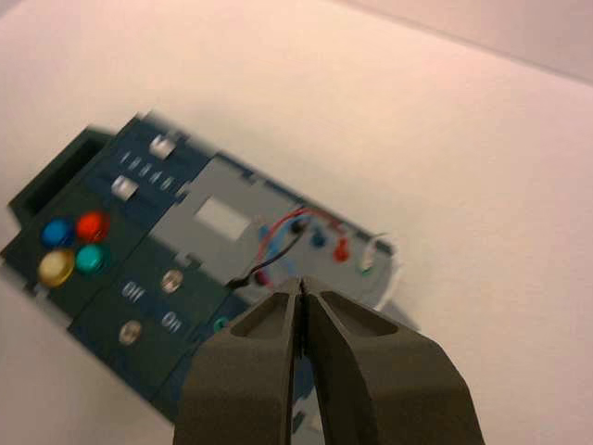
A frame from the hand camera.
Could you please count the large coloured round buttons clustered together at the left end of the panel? There are four large coloured round buttons clustered there.
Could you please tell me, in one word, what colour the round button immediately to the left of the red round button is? Blue
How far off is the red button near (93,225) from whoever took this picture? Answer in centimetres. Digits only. 35.5
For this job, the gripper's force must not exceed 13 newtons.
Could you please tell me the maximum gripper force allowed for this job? The maximum gripper force allowed is 13 newtons.
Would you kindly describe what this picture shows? A dark gripper reaches over a dark and grey panel fitted with colourful buttons, wires and connectors, resting on a pale surface.
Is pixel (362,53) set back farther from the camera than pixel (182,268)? yes
